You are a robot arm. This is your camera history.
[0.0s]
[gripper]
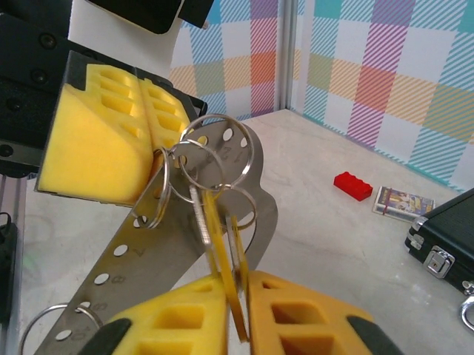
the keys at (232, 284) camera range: 0.08m
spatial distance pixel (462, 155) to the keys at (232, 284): 0.64m
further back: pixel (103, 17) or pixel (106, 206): Pixel (106, 206)
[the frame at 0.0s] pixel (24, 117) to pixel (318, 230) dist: 0.43m
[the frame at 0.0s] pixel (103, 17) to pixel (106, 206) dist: 0.46m
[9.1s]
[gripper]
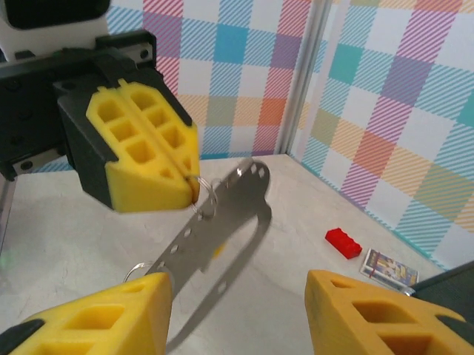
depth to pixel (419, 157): 0.61m
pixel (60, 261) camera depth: 0.43m
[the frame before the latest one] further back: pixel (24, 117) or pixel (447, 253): Pixel (447, 253)
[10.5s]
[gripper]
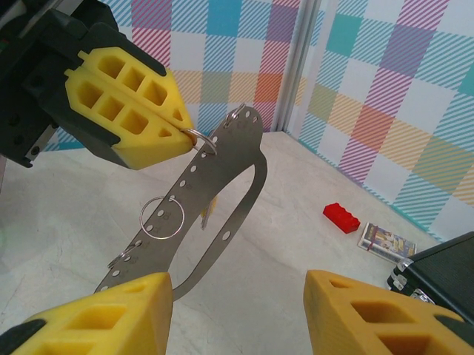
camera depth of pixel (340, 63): 0.74m
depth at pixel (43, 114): 0.16m
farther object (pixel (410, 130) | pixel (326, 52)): Pixel (326, 52)
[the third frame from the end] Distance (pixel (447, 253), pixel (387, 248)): 0.08m
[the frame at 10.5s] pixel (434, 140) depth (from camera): 0.57m
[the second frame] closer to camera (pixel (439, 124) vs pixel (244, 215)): Pixel (244, 215)
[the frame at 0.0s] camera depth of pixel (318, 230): 0.47m
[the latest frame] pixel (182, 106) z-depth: 0.15m
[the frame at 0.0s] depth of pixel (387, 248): 0.43m
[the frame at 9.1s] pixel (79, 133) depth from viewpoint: 0.12m
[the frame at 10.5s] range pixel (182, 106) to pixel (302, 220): 0.45m
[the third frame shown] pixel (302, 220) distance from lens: 0.55m
